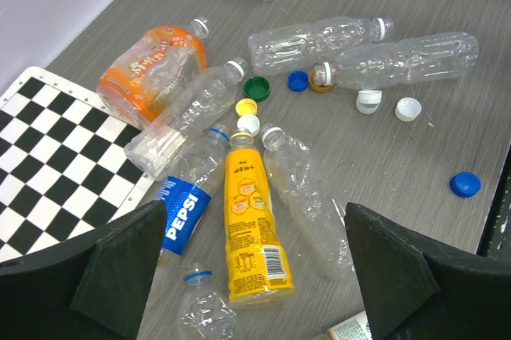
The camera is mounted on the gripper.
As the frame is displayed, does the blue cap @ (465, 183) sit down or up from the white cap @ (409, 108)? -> down
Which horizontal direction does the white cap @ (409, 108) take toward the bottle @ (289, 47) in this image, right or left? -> left
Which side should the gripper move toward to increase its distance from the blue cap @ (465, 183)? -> left
